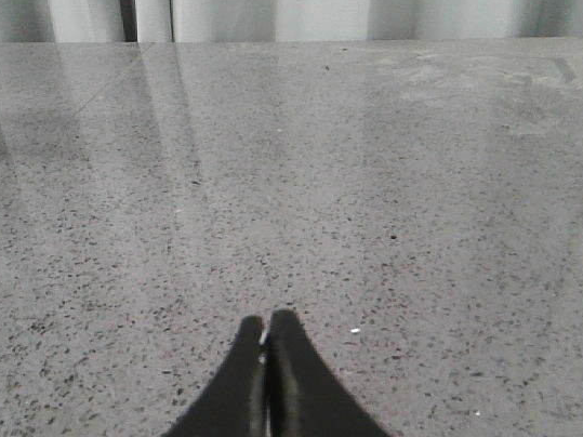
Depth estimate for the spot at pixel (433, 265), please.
25.5 centimetres
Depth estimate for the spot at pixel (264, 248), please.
26.7 centimetres
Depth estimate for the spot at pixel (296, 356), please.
9.3 centimetres
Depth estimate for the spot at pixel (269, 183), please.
32.7 centimetres
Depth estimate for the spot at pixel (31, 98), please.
46.5 centimetres
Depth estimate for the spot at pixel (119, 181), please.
32.9 centimetres
